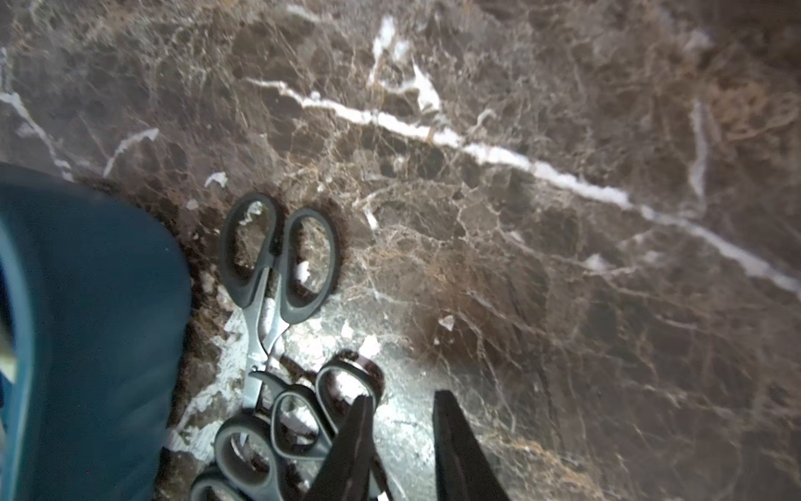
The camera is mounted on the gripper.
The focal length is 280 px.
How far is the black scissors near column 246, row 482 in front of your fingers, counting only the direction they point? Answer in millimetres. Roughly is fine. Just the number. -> 10
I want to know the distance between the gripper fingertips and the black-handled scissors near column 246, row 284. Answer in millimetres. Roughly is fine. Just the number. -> 88
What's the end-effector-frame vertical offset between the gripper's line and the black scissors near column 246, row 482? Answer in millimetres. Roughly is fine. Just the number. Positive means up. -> -64
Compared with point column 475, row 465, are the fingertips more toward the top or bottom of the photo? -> top
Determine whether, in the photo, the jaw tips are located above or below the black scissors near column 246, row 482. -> above
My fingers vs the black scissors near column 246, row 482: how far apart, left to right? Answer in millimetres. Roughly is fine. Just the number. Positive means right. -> -72
